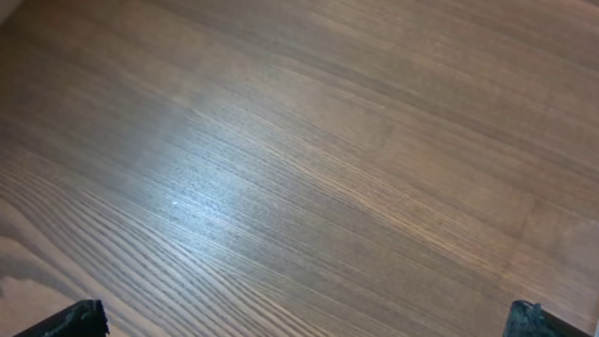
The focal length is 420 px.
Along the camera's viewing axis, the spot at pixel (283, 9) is 51 cm out.
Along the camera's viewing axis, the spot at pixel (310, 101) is 46 cm out.
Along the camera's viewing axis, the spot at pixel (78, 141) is 45 cm out.
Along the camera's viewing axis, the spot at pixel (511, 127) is 45 cm out.
